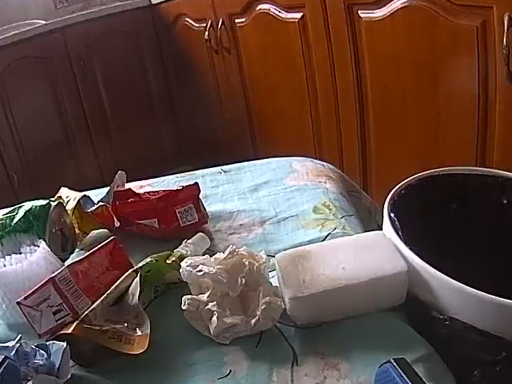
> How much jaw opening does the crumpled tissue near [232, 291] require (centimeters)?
5.6 centimeters or so.
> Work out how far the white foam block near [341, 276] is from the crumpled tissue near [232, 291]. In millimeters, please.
About 66 millimeters.
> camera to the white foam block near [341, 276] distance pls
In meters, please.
Roughly 0.239 meters from the viewpoint.
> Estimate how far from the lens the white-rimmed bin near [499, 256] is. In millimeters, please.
Roughly 326 millimeters from the viewpoint.
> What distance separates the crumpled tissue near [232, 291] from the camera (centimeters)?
Its depth is about 25.1 centimeters.
